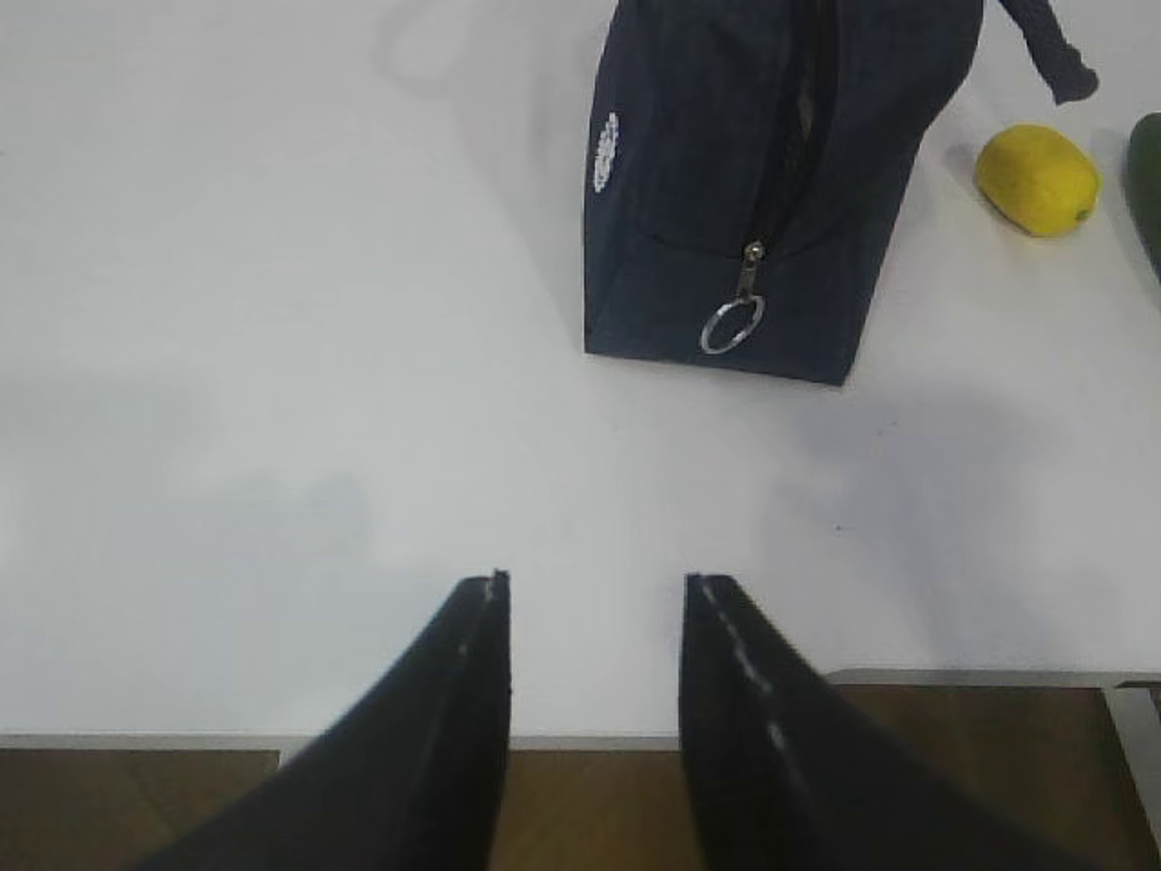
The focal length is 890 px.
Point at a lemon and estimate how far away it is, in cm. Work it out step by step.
Position in the image: (1034, 173)
Edges: (994, 139), (1083, 219)
Span in the image = √((1083 − 994)² + (219 − 139)²) = 120 px
Real span ≈ 5.2 cm
Depth = focal length × real span / span in the image = 890 × 5.2 / 120 = 38.6 cm
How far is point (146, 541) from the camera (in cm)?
29.4
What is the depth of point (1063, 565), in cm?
31.5
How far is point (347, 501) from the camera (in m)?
0.30
